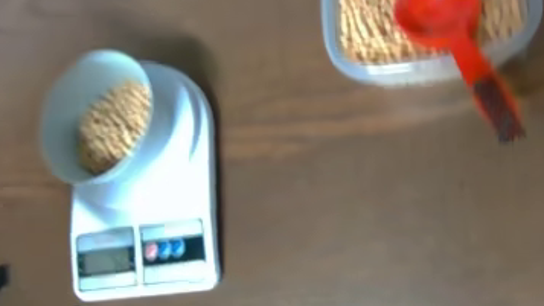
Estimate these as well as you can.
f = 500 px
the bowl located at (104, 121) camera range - 47.7 centimetres
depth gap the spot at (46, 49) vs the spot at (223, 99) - 12.1 centimetres
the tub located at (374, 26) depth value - 39.7 centimetres
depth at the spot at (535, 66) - 38.5 centimetres
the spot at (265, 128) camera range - 47.2 centimetres
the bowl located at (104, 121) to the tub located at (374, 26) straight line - 26.0 centimetres
